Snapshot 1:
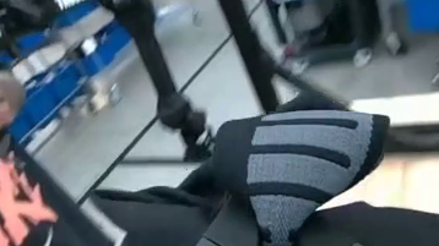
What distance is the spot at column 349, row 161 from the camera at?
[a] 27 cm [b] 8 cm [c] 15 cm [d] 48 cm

b

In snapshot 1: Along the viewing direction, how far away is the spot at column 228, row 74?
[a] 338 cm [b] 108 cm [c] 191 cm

a

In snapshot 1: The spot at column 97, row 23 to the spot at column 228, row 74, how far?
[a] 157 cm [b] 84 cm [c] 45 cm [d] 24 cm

a

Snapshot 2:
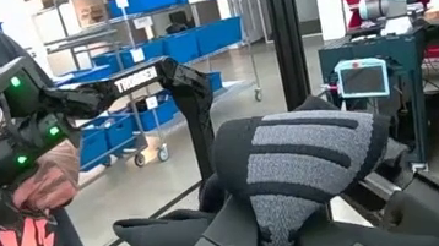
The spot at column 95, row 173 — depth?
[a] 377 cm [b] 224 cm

a

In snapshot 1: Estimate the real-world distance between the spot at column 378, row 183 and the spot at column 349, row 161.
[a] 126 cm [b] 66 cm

b

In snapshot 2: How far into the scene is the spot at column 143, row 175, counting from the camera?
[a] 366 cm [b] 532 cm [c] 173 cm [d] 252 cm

a

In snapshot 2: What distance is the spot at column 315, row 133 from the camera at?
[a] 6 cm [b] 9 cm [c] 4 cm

b

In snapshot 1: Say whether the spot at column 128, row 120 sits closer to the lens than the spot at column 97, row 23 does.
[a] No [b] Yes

b

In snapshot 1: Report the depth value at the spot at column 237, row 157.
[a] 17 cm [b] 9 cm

b

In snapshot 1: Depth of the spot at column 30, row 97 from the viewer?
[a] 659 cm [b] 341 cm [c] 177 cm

b

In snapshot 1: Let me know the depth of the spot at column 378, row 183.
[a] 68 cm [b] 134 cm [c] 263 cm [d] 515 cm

a

